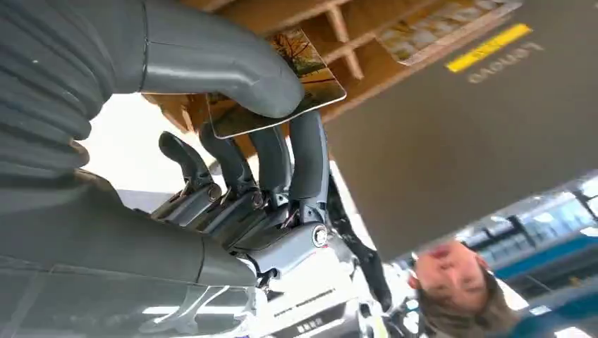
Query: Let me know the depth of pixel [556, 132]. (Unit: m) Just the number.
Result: 0.232
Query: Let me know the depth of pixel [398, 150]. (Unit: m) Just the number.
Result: 0.283
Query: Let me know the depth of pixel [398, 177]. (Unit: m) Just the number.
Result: 0.273
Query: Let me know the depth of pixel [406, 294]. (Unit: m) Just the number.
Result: 1.894
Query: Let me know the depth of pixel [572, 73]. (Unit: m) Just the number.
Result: 0.242
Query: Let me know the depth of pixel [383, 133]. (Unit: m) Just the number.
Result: 0.297
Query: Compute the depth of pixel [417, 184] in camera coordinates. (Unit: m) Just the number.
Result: 0.264
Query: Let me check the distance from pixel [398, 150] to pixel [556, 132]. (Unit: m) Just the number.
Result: 0.117
